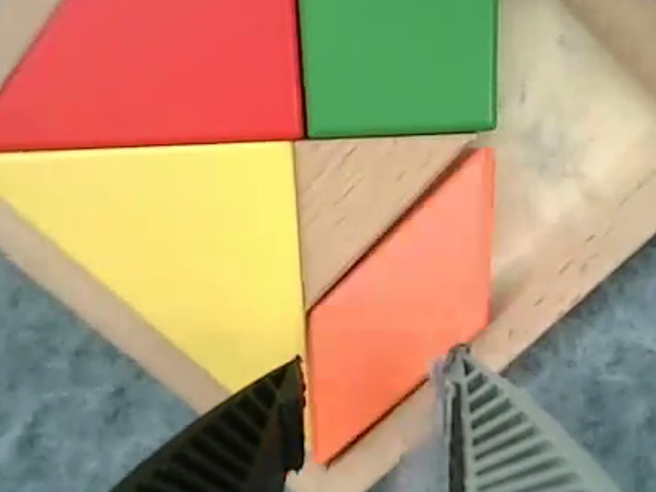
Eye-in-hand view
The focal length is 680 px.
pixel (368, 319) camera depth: 5.5 in.
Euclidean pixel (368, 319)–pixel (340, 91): 1.8 in.
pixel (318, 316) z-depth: 5.6 in.
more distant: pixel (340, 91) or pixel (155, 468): Pixel (340, 91).
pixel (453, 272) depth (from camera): 5.4 in.
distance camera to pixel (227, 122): 5.2 in.
